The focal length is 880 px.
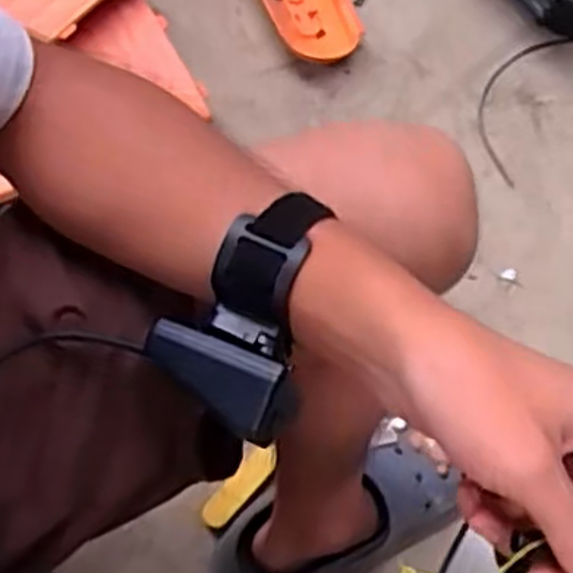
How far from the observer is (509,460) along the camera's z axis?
0.325 m

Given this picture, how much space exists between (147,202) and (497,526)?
0.199 metres

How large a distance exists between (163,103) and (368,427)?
0.293 m

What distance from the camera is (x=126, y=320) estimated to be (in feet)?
1.432

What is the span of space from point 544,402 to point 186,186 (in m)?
0.175

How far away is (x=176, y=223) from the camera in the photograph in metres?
0.388

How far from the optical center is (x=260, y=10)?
1.037 m

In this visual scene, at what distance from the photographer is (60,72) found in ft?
1.334

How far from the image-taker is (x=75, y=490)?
0.494m

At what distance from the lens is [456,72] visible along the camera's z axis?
1.008m

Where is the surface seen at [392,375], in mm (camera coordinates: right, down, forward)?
(42, 34, 351)

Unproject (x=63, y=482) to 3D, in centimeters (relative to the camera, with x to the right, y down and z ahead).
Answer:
(-11.6, 10.1, 48.9)

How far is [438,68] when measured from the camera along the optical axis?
101.0cm

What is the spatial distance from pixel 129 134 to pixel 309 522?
409 mm

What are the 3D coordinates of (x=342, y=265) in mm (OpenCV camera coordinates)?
(23, -9, 363)

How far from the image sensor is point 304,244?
371mm
